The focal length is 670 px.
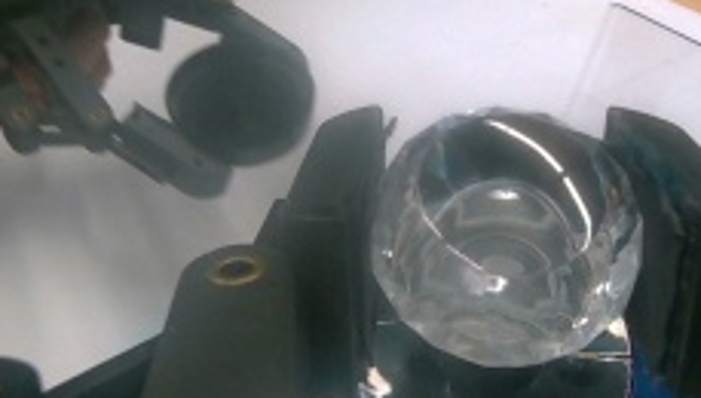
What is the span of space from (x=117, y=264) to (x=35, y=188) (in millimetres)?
83

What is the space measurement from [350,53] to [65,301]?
234 mm

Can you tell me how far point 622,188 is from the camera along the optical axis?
86 millimetres

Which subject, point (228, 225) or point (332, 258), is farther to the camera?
point (228, 225)

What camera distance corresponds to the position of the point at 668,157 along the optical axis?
84 mm

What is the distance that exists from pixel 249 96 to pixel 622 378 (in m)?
0.184

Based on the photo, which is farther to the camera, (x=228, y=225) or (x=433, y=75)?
(x=433, y=75)

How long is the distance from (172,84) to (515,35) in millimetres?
280

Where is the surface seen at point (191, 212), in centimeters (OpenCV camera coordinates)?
(-7.8, 0.6, 34.5)

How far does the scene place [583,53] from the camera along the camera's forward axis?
1.394ft

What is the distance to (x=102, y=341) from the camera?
0.292 meters

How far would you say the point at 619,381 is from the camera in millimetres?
91

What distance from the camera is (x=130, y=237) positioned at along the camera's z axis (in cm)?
33.6

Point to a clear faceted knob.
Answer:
[503, 221]

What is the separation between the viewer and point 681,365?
78 millimetres

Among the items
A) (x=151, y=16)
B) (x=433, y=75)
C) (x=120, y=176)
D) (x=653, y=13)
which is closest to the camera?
(x=151, y=16)

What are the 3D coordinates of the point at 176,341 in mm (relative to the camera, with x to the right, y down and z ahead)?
(-16, 13, 65)

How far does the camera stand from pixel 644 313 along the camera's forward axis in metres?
0.086

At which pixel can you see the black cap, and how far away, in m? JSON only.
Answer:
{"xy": [243, 102], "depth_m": 0.245}
